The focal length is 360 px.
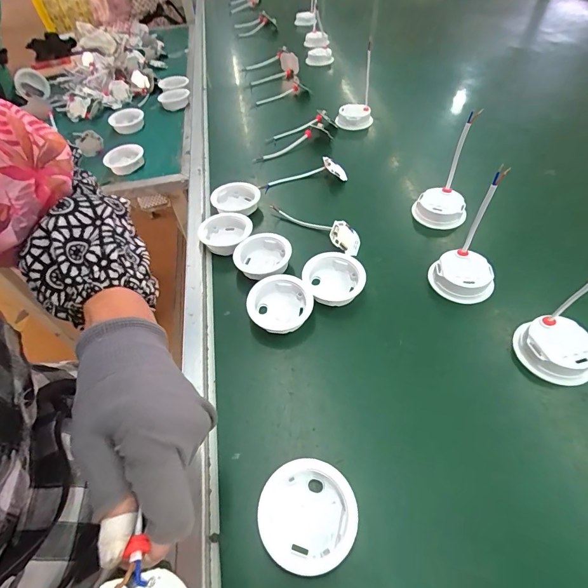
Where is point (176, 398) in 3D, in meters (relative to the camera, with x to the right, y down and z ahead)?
(-0.068, 0.060, 0.204)

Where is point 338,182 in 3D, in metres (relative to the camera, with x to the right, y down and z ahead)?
(0.072, -0.183, 0.583)

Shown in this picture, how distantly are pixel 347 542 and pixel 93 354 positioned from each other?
0.715ft

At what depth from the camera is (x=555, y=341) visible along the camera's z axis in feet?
1.16

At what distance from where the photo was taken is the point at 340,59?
2238mm

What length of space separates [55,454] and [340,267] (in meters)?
0.35

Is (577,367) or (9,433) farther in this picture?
(577,367)

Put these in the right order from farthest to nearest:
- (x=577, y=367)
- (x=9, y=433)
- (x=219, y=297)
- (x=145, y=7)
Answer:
(x=145, y=7) > (x=219, y=297) > (x=577, y=367) > (x=9, y=433)

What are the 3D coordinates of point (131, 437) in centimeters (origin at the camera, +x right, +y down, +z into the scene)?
(-8.2, 7.2, 17.9)

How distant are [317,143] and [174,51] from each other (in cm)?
70.8

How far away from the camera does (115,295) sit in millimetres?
262

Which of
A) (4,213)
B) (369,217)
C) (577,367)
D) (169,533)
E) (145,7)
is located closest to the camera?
(169,533)

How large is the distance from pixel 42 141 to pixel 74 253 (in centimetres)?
8.9

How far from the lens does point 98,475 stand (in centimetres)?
18.3

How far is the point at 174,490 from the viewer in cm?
17.8

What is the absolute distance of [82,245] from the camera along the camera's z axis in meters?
0.27

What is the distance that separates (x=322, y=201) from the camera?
580 millimetres

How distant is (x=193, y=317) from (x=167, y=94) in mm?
655

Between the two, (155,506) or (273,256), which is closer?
(155,506)

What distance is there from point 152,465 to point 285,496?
0.505 feet

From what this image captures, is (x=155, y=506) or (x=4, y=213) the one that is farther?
(x=4, y=213)

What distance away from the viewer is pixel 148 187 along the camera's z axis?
634mm

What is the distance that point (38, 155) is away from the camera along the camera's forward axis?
27.1 cm
